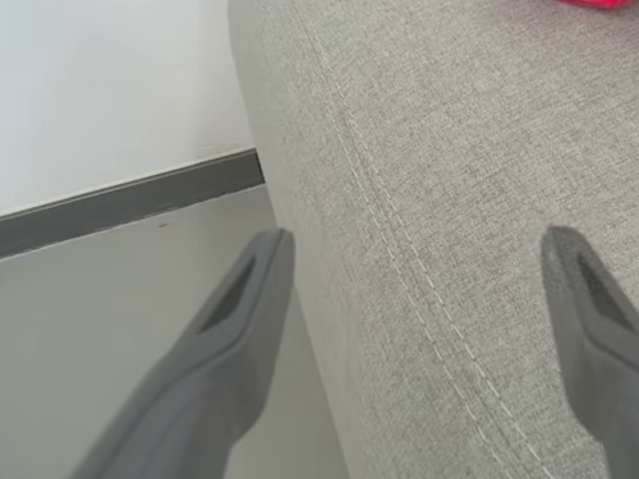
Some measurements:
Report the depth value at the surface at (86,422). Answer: Looks like 57.3 cm.
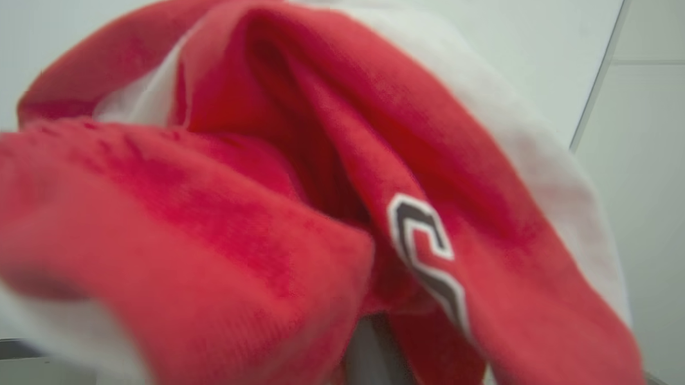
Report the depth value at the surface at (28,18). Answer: Looks like 46.6 cm.
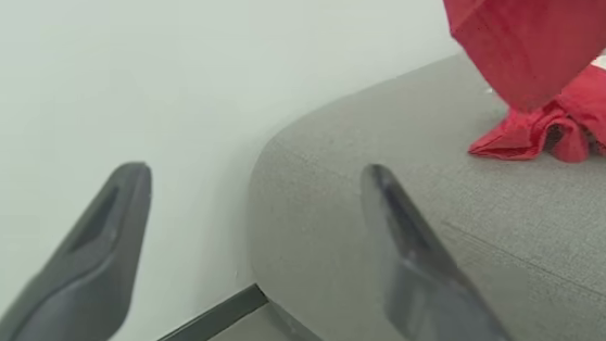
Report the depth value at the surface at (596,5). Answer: Looks like 15.1 cm.
